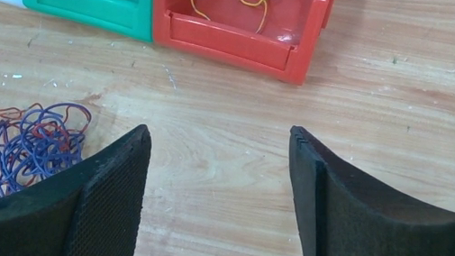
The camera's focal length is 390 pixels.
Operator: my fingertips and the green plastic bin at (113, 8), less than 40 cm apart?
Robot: Yes.
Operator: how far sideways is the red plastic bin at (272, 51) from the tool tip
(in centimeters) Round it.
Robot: 3 cm right.
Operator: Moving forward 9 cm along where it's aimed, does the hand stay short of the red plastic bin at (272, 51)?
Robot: Yes.
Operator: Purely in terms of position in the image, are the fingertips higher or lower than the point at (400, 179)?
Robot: Higher.
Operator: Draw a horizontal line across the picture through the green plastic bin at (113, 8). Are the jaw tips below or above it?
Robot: Below.
